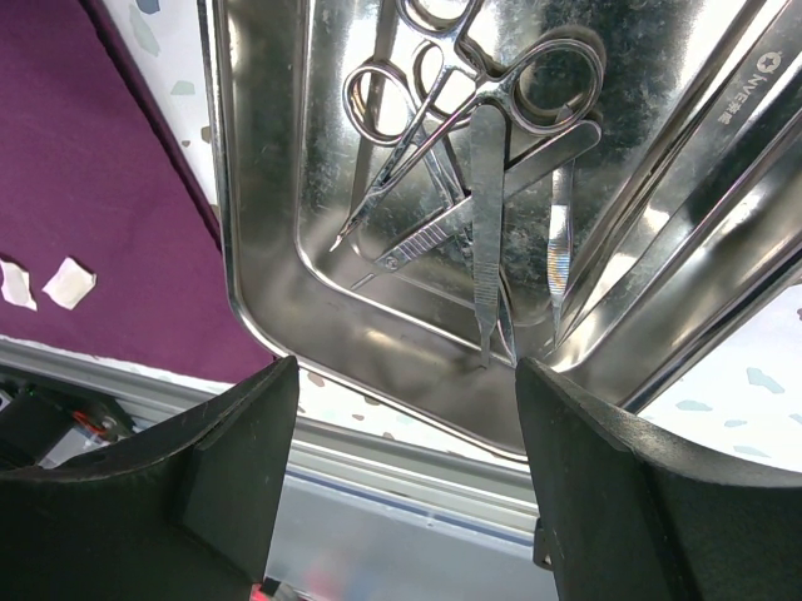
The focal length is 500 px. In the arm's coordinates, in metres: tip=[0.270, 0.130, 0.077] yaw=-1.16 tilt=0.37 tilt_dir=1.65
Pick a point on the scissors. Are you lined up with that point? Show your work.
Scissors: at (444, 36)
Where the gripper would land: (464, 247)
Error right in the image ≈ -0.012 m
Error up in the image ≈ 0.076 m
Image right, in the arm's axes = (cos(yaw), sin(yaw)) = (cos(-1.16), sin(-1.16)) = (0.399, -0.917)
Image up, in the arm's axes = (-sin(yaw), cos(yaw)) = (0.917, 0.399)
Move = error right · image right + error up · image up = -0.012 · (0.399, -0.917) + 0.076 · (0.917, 0.399) = (0.065, 0.041) m
Target = tip + move = (0.270, 0.130) + (0.065, 0.041) = (0.335, 0.171) m
Length of the move = √(0.065² + 0.041²) = 0.077 m
Lined up (within 0.02 m)? 0.077 ≥ 0.02, so no
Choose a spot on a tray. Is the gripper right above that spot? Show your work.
Tray: at (396, 338)
Where the gripper would land: (464, 247)
Error right in the image ≈ -0.030 m
Error up in the image ≈ -0.062 m
Image right, in the arm's axes = (cos(yaw), sin(yaw)) = (cos(-1.16), sin(-1.16)) = (0.399, -0.917)
Image up, in the arm's axes = (-sin(yaw), cos(yaw)) = (0.917, 0.399)
Move = error right · image right + error up · image up = -0.030 · (0.399, -0.917) + (-0.062) · (0.917, 0.399) = (-0.069, 0.003) m
Target = tip + move = (0.270, 0.130) + (-0.069, 0.003) = (0.201, 0.133) m
Length of the move = √((-0.069)² + 0.003²) = 0.069 m
Lined up (within 0.02 m)? 0.069 ≥ 0.02, so no
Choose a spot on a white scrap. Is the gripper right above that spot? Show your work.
White scrap: at (70, 284)
Where the gripper would land: (464, 247)
Error right in the image ≈ -0.278 m
Error up in the image ≈ -0.106 m
Image right, in the arm's axes = (cos(yaw), sin(yaw)) = (cos(-1.16), sin(-1.16)) = (0.399, -0.917)
Image up, in the arm's axes = (-sin(yaw), cos(yaw)) = (0.917, 0.399)
Move = error right · image right + error up · image up = -0.278 · (0.399, -0.917) + (-0.106) · (0.917, 0.399) = (-0.208, 0.213) m
Target = tip + move = (0.270, 0.130) + (-0.208, 0.213) = (0.062, 0.343) m
Length of the move = √((-0.208)² + 0.213²) = 0.298 m
Lined up (within 0.02 m)? 0.298 ≥ 0.02, so no
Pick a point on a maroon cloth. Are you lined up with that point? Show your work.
Maroon cloth: at (93, 193)
Where the gripper would land: (464, 247)
Error right in the image ≈ -0.204 m
Error up in the image ≈ -0.018 m, ignoring height (the point only appears above the landing spot because of the viewpoint)
Image right, in the arm's axes = (cos(yaw), sin(yaw)) = (cos(-1.16), sin(-1.16)) = (0.399, -0.917)
Image up, in the arm's axes = (-sin(yaw), cos(yaw)) = (0.917, 0.399)
Move = error right · image right + error up · image up = -0.204 · (0.399, -0.917) + (-0.018) · (0.917, 0.399) = (-0.098, 0.180) m
Target = tip + move = (0.270, 0.130) + (-0.098, 0.180) = (0.172, 0.310) m
Length of the move = √((-0.098)² + 0.180²) = 0.205 m
Lined up (within 0.02 m)? 0.205 ≥ 0.02, so no
